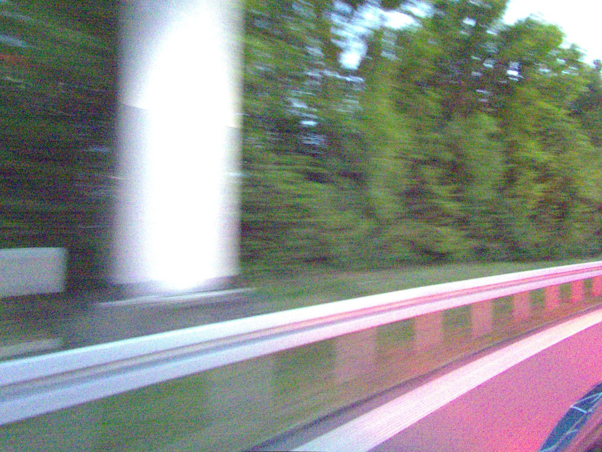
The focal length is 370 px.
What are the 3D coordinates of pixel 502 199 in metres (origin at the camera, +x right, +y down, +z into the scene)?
(8.36, -1.07, 15.94)

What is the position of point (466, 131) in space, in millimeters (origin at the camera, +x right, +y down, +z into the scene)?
(5850, -3216, 13501)

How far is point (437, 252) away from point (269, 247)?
635 centimetres

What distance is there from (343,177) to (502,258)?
9.25m

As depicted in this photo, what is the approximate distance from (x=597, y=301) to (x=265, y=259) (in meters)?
6.56

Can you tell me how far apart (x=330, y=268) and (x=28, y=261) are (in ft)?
20.1

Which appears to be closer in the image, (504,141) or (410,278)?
(410,278)

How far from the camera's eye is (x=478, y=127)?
12.2m

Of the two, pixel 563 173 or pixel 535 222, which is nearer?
pixel 535 222

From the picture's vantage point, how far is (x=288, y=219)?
777 centimetres

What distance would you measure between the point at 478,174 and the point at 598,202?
14488mm

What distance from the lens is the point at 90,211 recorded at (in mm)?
5275

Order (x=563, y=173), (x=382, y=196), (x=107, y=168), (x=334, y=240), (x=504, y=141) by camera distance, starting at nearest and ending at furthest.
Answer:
1. (x=107, y=168)
2. (x=334, y=240)
3. (x=382, y=196)
4. (x=504, y=141)
5. (x=563, y=173)

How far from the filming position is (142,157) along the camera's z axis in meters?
3.95

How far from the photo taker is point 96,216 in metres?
5.29

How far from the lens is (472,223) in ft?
48.1

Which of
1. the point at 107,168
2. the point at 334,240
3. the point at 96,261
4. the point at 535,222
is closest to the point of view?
the point at 107,168

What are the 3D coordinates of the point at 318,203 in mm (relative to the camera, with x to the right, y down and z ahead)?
(407, -529, 9139)

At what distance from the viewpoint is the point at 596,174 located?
1997 cm

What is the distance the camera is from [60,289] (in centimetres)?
541

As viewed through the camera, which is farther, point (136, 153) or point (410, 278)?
point (410, 278)

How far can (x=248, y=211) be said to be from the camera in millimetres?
7656

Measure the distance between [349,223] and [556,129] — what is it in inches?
699
